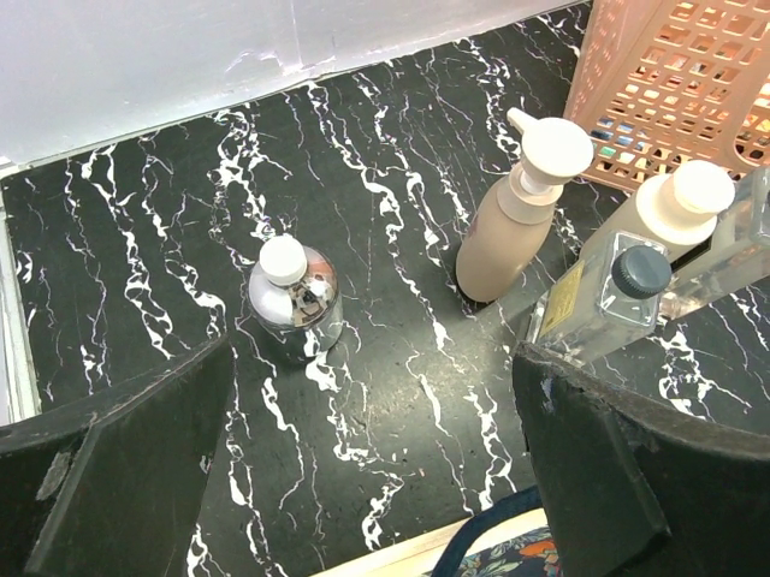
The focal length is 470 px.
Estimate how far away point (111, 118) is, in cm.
54.1
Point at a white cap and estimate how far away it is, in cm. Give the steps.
Location: (282, 255)
Endpoints: (273, 238), (294, 281)
Size in pixels = sqrt((294 - 273)**2 + (281 - 238)**2) = 48 px
Actual size ~ 3.3 cm
Distance = focal length * actual size / size in pixels = 470 * 3.3 / 48 = 32.3 cm
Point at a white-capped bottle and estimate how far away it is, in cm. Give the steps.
Location: (671, 210)
Endpoints: (634, 193), (688, 248)
Size in pixels = sqrt((688 - 634)**2 + (248 - 193)**2) = 77 px
Actual size ~ 6.3 cm
Distance = focal length * actual size / size in pixels = 470 * 6.3 / 77 = 38.5 cm
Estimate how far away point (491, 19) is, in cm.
63.1
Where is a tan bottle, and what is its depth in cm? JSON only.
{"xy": [511, 222], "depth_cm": 37.0}
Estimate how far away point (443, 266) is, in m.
0.507
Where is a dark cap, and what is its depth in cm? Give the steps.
Location: (640, 269)
Endpoints: (619, 287), (664, 257)
Size in pixels = sqrt((664 - 619)**2 + (287 - 257)**2) = 54 px
Actual size ~ 3.6 cm
Distance = focal length * actual size / size in pixels = 470 * 3.6 / 54 = 31.3 cm
